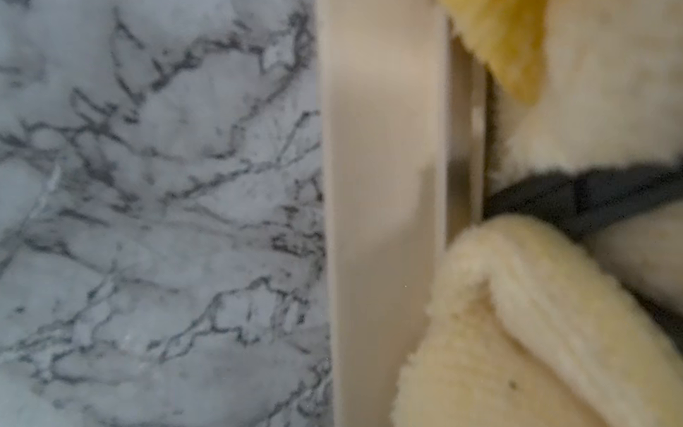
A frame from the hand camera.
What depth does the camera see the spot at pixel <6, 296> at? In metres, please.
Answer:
0.083 metres.
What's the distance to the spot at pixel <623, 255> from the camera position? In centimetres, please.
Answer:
6.8 centimetres.
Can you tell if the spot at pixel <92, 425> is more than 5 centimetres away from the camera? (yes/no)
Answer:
Yes.
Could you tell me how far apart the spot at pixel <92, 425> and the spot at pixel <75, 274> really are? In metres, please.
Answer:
0.027 metres.
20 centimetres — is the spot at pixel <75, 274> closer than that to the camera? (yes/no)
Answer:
Yes.
